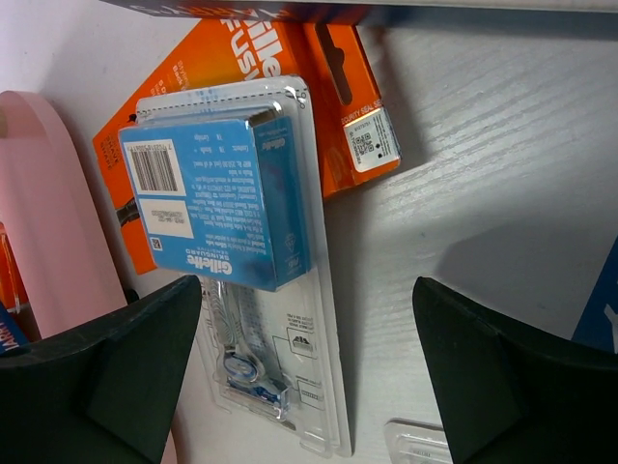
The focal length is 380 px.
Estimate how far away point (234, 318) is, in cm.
20.4
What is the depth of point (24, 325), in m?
0.471
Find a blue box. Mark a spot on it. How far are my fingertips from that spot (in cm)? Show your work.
Where the fingertips would meet: at (299, 278), depth: about 14.9 cm
Blue box: at (215, 183), depth: about 15.0 cm
Ahead = object depth - fingertip depth = 15.0 - 14.9 = 0.1 cm
Right of the fingertips: about -3.3 cm
Down from the fingertips: about -3.7 cm
Straight-line distance = sqrt(ahead^2 + right^2 + down^2) = sqrt(0.1^2 + (-3.3)^2 + (-3.7)^2) = 5.0 cm
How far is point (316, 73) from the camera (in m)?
0.151
